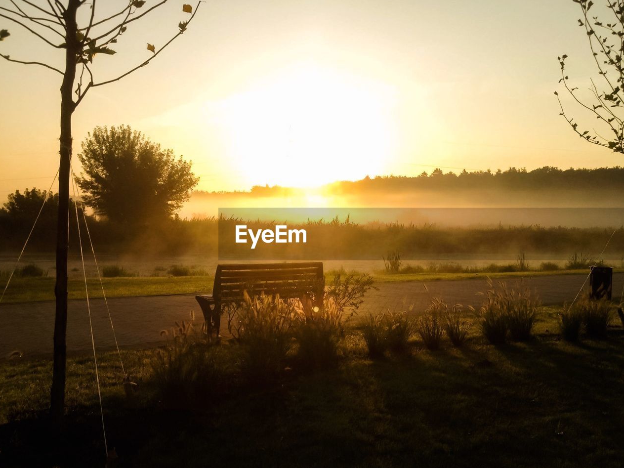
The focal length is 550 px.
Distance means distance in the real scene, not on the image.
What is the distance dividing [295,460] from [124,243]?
1654 inches

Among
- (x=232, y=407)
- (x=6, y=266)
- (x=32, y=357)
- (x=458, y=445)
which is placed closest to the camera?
(x=458, y=445)

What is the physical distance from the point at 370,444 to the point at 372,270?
2087 cm

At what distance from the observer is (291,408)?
5497mm

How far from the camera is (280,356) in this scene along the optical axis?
21.7 feet

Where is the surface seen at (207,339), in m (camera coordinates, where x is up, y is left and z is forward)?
(-1.30, 1.30, 6.87)

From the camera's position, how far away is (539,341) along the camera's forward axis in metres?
8.66

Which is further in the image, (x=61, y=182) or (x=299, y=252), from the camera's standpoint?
(x=299, y=252)

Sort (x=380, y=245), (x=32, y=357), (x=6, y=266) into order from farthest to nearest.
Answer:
(x=380, y=245) > (x=6, y=266) > (x=32, y=357)

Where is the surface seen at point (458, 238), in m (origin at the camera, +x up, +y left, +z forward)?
(-0.41, -12.28, 46.57)

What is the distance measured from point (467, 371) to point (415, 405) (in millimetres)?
1533

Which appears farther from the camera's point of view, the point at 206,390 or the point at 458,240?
the point at 458,240

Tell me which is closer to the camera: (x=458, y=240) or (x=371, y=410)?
(x=371, y=410)

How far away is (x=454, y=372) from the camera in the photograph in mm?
6821

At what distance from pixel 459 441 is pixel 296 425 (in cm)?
144

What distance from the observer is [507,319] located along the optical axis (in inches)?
342

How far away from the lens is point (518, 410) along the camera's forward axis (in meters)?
5.57

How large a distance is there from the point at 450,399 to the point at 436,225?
40.8 metres

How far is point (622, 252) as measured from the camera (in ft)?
135

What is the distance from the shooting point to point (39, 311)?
37.6 feet

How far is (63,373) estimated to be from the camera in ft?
15.8

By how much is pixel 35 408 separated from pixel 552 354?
655cm

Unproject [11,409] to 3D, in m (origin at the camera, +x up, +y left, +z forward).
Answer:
(-1.71, 2.92, 5.41)
